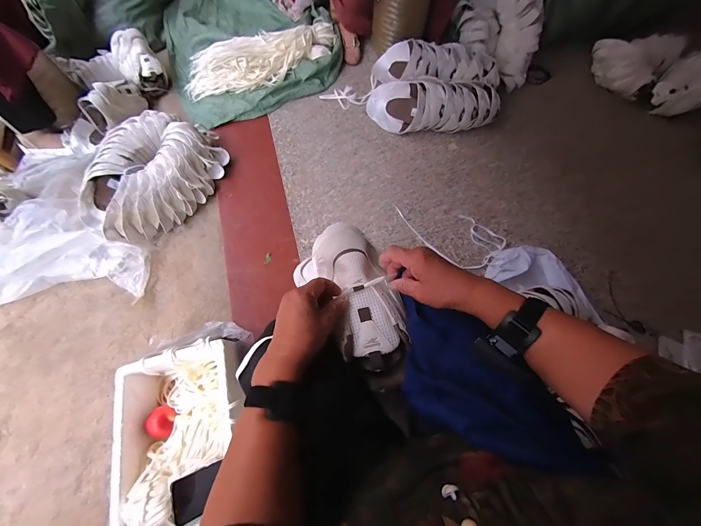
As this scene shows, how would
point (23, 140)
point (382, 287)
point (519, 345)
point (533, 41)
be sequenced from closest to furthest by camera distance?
point (519, 345), point (382, 287), point (23, 140), point (533, 41)

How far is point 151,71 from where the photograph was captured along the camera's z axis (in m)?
1.138

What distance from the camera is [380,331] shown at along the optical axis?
16.20 inches

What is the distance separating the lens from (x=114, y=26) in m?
1.224

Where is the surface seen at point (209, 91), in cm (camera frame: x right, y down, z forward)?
(-52.8, -64.2, 117.5)

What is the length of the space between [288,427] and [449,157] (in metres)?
1.041

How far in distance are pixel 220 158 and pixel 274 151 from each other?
0.178 meters

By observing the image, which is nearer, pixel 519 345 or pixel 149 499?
pixel 519 345

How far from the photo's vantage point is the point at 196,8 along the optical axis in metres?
1.313

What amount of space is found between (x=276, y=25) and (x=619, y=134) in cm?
148.5

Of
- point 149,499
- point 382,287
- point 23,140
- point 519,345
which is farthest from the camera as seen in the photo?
point 23,140

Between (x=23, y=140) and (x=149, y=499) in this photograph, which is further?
(x=23, y=140)

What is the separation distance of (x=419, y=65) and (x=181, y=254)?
1.048 metres

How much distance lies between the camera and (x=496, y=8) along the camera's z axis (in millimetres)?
1220

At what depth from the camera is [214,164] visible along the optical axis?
100.7 centimetres

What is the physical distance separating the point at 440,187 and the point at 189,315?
876 millimetres

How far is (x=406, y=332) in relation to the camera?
418mm

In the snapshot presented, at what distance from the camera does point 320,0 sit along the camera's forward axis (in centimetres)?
132.4

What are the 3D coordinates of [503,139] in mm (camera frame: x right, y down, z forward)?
(547, -441, 1103)

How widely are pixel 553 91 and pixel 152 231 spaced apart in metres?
1.680

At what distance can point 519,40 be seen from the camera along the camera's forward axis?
3.934ft

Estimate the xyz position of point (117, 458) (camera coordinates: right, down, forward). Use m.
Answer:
(-0.473, 0.397, 0.638)

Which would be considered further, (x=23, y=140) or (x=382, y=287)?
(x=23, y=140)
